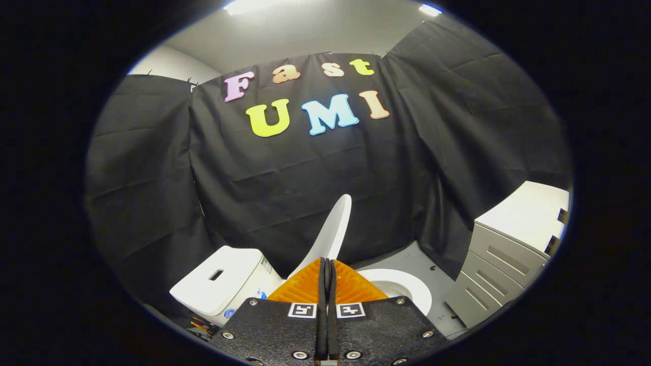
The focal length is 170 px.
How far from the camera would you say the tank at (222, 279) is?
306 millimeters
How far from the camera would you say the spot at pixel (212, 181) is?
950 millimeters
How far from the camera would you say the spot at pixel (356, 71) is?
1109 millimeters
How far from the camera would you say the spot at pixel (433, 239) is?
1061 millimeters
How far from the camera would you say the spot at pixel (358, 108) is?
1125 millimeters
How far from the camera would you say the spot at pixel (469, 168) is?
720 millimeters
